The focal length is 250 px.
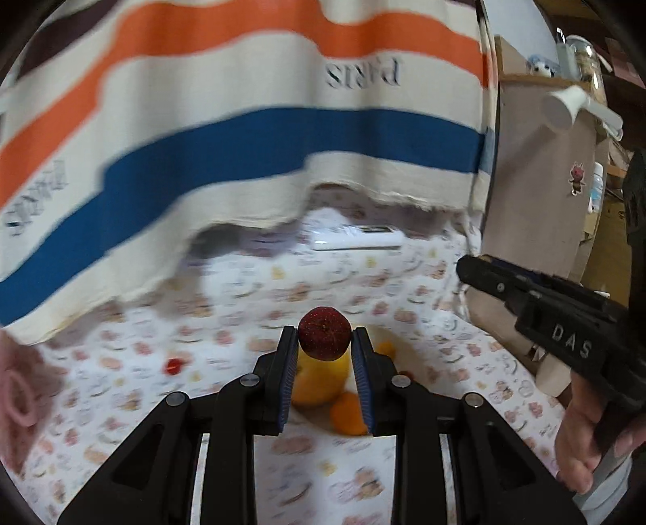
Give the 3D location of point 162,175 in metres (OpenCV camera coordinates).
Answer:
(-0.130, -0.077, 0.163)

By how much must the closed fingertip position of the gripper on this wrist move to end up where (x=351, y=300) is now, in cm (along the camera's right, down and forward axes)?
(4.7, 1.3, 25.5)

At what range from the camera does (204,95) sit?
0.162m

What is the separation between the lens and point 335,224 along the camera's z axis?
39.9cm

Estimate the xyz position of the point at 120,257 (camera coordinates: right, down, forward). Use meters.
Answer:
(-0.158, -0.010, 0.149)

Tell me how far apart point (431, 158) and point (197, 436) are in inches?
12.21

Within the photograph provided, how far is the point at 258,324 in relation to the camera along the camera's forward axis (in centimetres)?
34.4

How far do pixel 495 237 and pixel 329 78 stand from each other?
0.393 m

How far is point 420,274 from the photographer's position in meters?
0.411

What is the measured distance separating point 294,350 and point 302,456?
0.196 meters

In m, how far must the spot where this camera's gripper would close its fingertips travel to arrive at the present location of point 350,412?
0.146

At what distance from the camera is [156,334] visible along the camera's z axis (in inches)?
11.04

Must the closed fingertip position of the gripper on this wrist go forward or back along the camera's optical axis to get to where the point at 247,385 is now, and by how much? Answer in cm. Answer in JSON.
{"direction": "back", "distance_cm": 5.5}

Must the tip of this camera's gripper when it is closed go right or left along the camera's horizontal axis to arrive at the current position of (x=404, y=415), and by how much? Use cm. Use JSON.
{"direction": "right", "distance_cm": 2.6}

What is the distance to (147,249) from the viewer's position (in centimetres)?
16.0

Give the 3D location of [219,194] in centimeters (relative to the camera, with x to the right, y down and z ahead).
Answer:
(-9.8, -7.2, 21.7)

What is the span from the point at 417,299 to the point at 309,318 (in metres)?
0.369

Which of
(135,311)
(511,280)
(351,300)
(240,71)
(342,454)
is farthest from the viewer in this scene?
(351,300)

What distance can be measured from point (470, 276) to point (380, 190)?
0.591 ft

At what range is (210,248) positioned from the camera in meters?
0.290

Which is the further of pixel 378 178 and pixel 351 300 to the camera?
pixel 351 300

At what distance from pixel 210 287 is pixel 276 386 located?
0.235m

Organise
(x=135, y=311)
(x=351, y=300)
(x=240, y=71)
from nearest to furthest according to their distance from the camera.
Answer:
(x=240, y=71) < (x=135, y=311) < (x=351, y=300)

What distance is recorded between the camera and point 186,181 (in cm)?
19.4

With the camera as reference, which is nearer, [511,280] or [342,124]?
[511,280]

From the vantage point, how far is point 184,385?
0.276 meters

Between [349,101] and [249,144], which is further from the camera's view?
[349,101]
